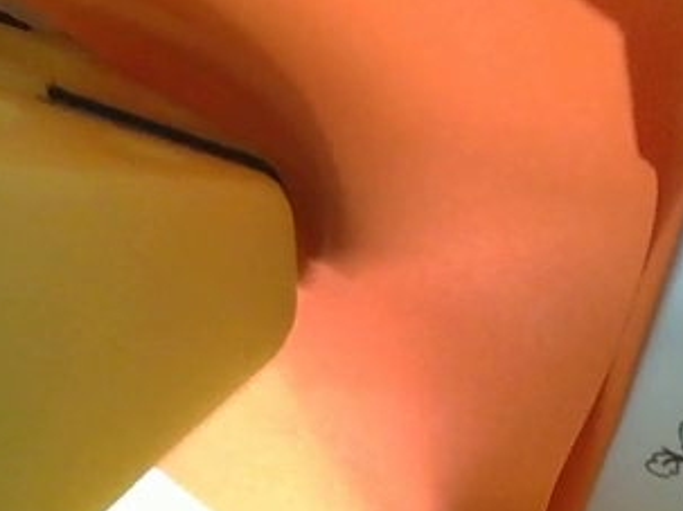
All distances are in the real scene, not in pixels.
- Distance (the spot at pixel (x=294, y=336), the spot at pixel (x=490, y=332)): 2 centimetres
- the sheet at (x=469, y=176) distance from lens: 7 centimetres
- the spot at pixel (x=596, y=392) depth (from camera): 7 centimetres
- range the spot at pixel (x=596, y=392) to the sheet at (x=469, y=176): 2 centimetres
- the spot at pixel (x=228, y=496) distance from viewpoint: 11 centimetres
- the spot at pixel (x=634, y=489)-to-spot at pixel (x=280, y=487) depth gap: 3 centimetres
- depth of the spot at pixel (x=451, y=210): 7 centimetres
- the spot at pixel (x=294, y=336) depth value: 9 centimetres
